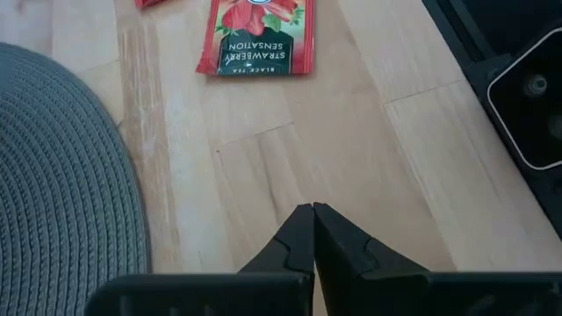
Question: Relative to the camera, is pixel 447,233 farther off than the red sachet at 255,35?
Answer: No

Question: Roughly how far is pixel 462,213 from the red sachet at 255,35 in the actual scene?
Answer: That's roughly 14.3 cm.

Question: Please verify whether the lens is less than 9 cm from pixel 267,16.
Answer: No

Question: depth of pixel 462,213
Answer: 13.0 cm.

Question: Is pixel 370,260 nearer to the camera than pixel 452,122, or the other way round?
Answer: Pixel 370,260, I think.

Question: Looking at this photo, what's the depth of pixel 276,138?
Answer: Looks like 15.1 cm.

